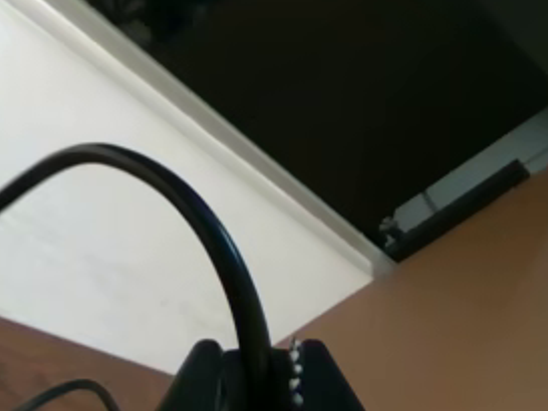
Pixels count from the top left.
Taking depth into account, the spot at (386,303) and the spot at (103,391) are seventeen inches apart.
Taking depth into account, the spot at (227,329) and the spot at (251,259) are seven inches apart.
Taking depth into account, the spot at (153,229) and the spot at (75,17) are twelve inches apart.
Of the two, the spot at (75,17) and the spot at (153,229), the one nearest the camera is the spot at (75,17).
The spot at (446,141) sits thirty-nine inches from the camera.
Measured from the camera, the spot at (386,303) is forty-one inches away.
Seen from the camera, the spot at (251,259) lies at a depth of thirty-six inches.
